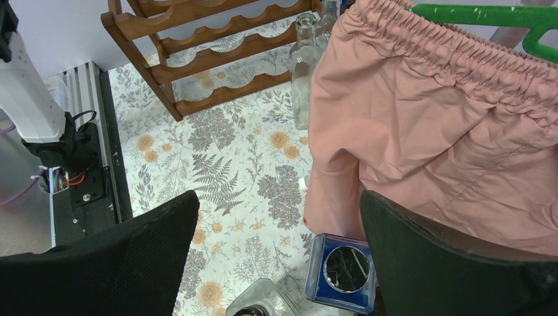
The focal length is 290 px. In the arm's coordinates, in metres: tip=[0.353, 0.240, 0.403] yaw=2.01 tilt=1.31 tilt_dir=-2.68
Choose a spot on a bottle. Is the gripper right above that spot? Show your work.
Bottle: at (303, 52)
Going straight down, the gripper lands at: (298, 265)
Error right in the picture ≈ 0.018 m
Error up in the picture ≈ 0.289 m
Picture right, in the arm's axes = (cos(yaw), sin(yaw)) = (cos(2.01), sin(2.01)) = (-0.425, 0.905)
Picture up, in the arm's axes = (-sin(yaw), cos(yaw)) = (-0.905, -0.425)
Move = error right · picture right + error up · picture up = 0.018 · (-0.425, 0.905) + 0.289 · (-0.905, -0.425) = (-0.269, -0.107) m
Goal = tip + move = (0.353, 0.240) + (-0.269, -0.107) = (0.084, 0.133) m
Length of the move = √((-0.269)² + (-0.107)²) = 0.289 m
Lined up (within 0.02 m)? 0.289 ≥ 0.02, so no
